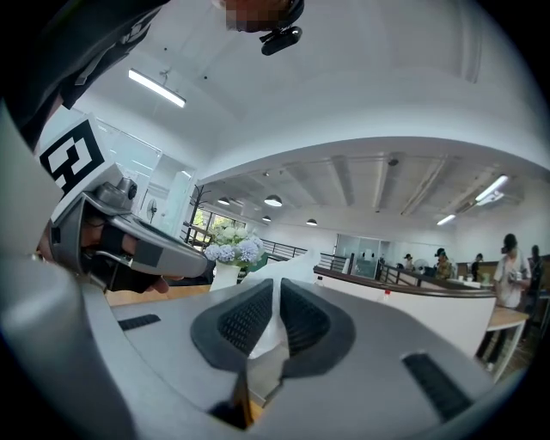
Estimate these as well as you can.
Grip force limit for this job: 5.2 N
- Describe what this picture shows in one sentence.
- A fisheye view past a grey gripper with black ridged pads shows a bright white room with flowers in a white vase, a second device with a black-and-white marker on the left, and several people in the background on the right.
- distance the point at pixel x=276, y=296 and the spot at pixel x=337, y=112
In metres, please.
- about 1.79m
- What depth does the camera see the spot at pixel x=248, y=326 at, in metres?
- about 0.07m
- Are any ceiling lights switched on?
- Yes, some of the ceiling lights are on.
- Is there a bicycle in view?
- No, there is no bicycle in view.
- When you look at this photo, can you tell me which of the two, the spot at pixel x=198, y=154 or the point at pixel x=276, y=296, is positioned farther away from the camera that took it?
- the spot at pixel x=198, y=154
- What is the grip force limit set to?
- 5.2 N
